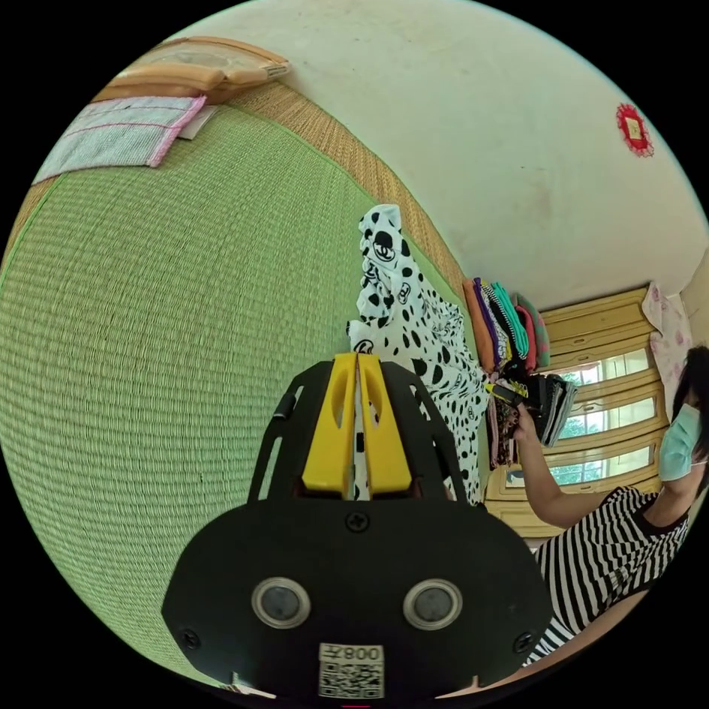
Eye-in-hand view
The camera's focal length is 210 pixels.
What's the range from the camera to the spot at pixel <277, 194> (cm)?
22cm
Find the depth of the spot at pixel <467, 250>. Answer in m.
0.99m
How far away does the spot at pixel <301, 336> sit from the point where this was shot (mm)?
218mm
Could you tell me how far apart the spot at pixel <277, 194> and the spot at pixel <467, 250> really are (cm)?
112cm
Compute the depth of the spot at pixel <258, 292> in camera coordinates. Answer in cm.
19cm
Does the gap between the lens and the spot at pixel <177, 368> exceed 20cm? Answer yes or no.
no
